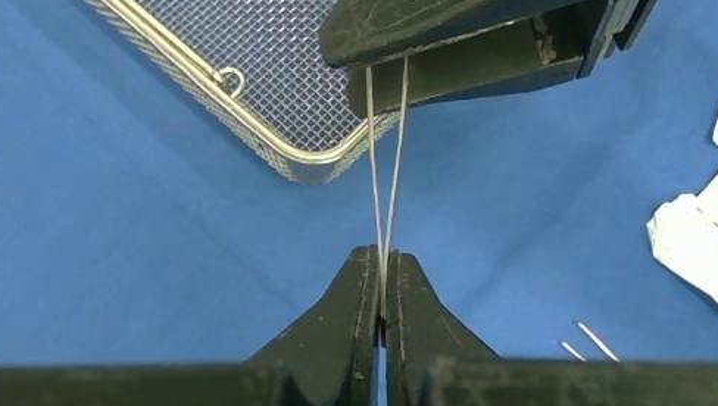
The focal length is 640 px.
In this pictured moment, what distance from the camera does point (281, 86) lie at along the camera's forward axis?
0.400m

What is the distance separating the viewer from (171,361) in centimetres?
35.5

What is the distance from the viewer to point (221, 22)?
411 mm

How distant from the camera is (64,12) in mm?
408

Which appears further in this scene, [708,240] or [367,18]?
[708,240]

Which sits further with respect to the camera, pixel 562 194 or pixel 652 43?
pixel 652 43

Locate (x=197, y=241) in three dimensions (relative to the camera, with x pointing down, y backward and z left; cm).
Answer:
(2.2, -37.0, 9.2)

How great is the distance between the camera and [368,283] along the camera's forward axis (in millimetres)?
121

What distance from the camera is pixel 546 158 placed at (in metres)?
0.396

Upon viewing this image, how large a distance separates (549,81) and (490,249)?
7.00 inches

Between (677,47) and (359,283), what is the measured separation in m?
0.394

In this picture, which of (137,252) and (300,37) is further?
(300,37)

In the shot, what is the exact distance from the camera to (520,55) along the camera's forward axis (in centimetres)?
20.5

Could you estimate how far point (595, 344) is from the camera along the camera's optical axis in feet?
1.195

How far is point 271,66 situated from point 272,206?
9.2cm

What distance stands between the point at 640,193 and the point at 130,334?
31.5cm

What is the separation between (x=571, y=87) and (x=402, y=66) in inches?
9.52

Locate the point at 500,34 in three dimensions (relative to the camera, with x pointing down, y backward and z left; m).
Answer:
(-0.056, -0.206, -0.047)

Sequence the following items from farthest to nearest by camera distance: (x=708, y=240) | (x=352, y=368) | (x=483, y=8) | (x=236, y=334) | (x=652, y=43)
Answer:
(x=652, y=43), (x=708, y=240), (x=236, y=334), (x=483, y=8), (x=352, y=368)

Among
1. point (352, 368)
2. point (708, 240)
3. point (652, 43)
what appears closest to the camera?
point (352, 368)

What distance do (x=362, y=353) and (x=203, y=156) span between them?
314mm

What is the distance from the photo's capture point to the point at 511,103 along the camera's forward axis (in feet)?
1.331

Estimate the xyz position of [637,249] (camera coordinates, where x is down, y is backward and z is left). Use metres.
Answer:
(0.028, -0.382, -0.171)
